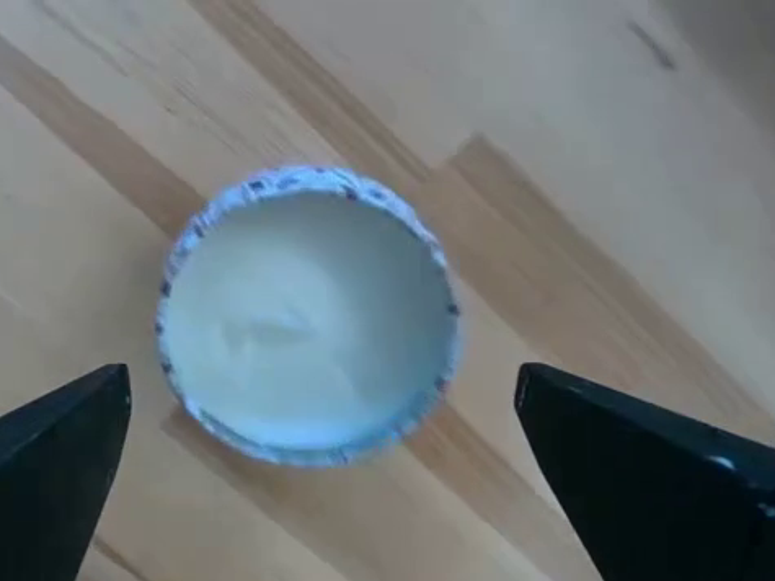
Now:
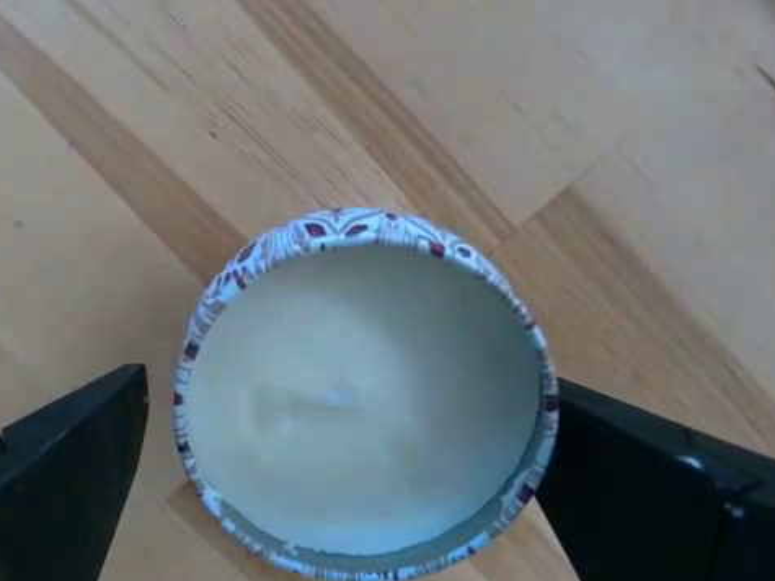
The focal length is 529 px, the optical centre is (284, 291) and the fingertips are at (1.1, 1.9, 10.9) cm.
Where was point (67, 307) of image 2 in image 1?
[59, 266]
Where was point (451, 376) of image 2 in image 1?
[374, 296]
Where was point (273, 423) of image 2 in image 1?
[242, 346]
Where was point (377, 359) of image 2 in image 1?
[314, 287]
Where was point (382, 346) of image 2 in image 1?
[317, 276]
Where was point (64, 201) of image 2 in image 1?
[47, 177]
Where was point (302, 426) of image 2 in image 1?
[266, 349]
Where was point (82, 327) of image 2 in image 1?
[73, 282]
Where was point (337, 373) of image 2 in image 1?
[288, 302]
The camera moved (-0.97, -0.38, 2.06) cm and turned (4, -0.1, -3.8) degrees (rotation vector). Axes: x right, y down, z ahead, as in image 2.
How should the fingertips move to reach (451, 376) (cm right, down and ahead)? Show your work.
Same point in image 1: (374, 296)
Lens distortion: small
With the camera's turn undone = (374, 296) rotated by (-4, 0.1, 3.8) degrees = (374, 339)
Shift in x = 374 - 451 = -77 px
Pixels from centre = 374 - 284 = 90 px
Depth = (focal length · move right - pixels from centre · move ahead) / shift = (529 · (-0.97) - 90 · 2.06) / (-77) = (-513.13 - 185.4) / (-77) = -698.53 / (-77) = 9.1 cm
Right of the camera = (x - centre x) · depth / focal length = (451 - 284) · 9.1 / 529 = 2.9 cm
Down from the camera = (y - centre y) · depth / focal length = (376 - 291) · 9.1 / 529 = 1.5 cm
From the fingertips = (right, down, depth) - fingertips = (2.9, 1.5, 9.1) - (1.1, 1.9, 10.9) = (1.8, -0.4, -1.8) cm
If I closed now, would that point be between the fingertips? maybe
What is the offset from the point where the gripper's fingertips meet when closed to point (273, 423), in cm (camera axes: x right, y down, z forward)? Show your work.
Same point in image 1: (242, 346)
Lens distortion: small
With the camera's turn undone = (242, 346) rotated by (-4, 0.1, 3.8) degrees = (238, 381)
Shift in y = 381 - 423 = -42 px
Pixels from centre = 381 - 291 = 90 px
Depth = (focal length · move down - pixels from centre · move ahead) / shift = (529 · (-0.38) - 90 · 2.06) / (-42) = (-201.02 - 185.4) / (-42) = -386.42 / (-42) = 9.2 cm
Right of the camera = (x - centre x) · depth / focal length = (273 - 284) · 9.2 / 529 = -0.2 cm
Down from the camera = (y - centre y) · depth / focal length = (423 - 291) · 9.2 / 529 = 2.3 cm
From the fingertips = (right, down, depth) - fingertips = (-0.2, 2.3, 9.2) - (1.1, 1.9, 10.9) = (-1.3, 0.4, -1.7) cm
If I closed now, would that point be between the fingertips? yes
